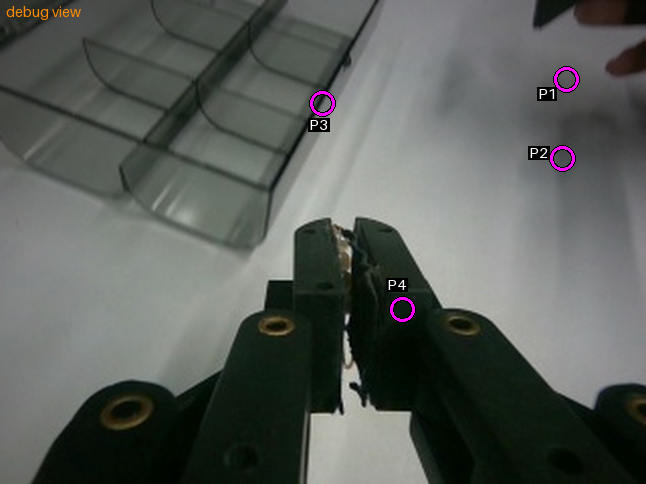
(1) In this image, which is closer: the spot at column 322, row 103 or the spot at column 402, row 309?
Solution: The spot at column 402, row 309.
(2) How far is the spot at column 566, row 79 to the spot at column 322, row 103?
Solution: Approx. 21.8 cm.
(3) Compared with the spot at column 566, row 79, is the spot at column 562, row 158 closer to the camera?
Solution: Yes.
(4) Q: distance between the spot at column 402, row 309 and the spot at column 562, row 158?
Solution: Approx. 23.0 cm.
